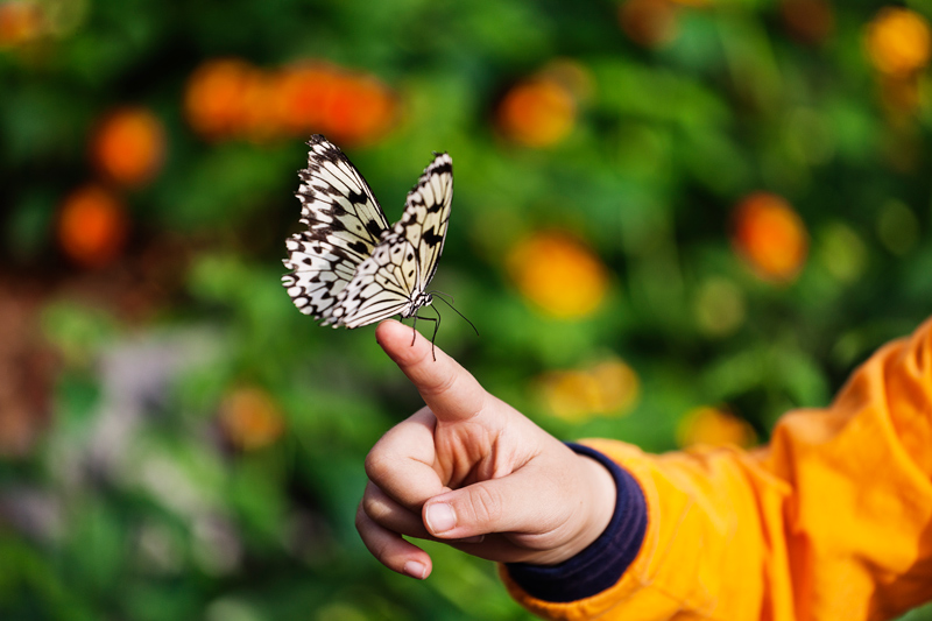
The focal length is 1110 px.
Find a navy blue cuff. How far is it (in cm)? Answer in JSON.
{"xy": [598, 552], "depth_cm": 46.0}
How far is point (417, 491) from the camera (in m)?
0.39
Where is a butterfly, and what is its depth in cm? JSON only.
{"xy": [364, 242], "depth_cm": 35.2}
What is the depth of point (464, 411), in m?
0.40
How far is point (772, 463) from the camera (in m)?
0.54
